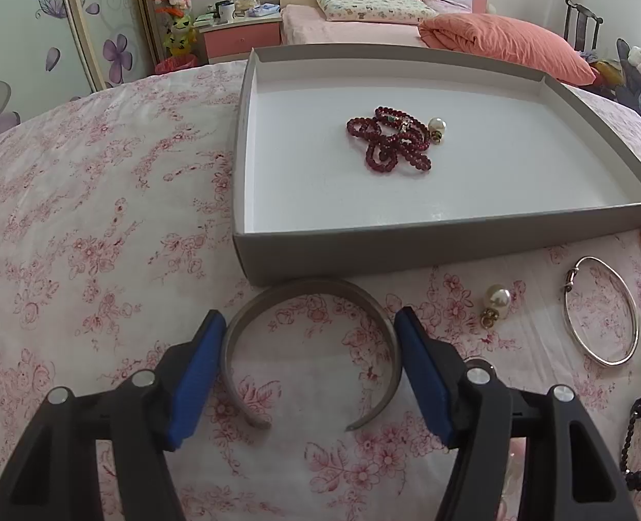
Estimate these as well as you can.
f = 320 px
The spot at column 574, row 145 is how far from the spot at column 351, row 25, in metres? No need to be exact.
1.48 m

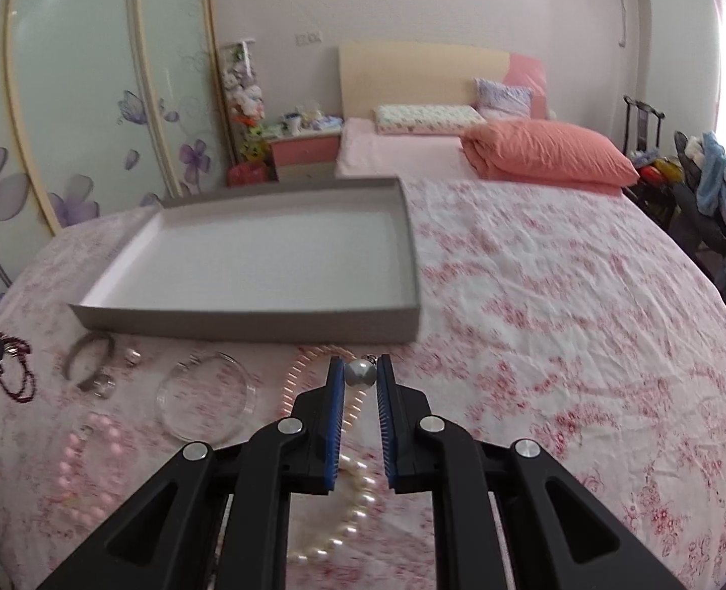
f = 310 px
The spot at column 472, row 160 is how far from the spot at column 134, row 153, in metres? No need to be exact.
1.61 m

